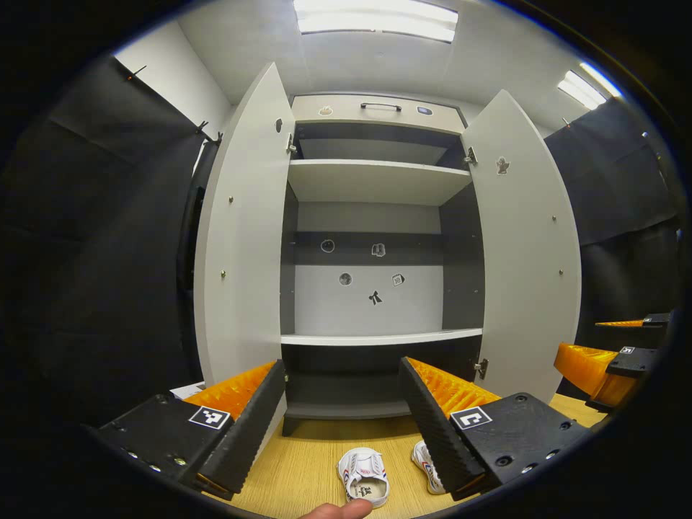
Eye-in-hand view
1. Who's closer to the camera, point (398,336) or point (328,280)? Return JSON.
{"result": "point (398,336)"}
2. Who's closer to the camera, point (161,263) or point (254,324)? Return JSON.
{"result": "point (254,324)"}
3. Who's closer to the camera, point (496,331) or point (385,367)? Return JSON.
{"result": "point (496,331)"}
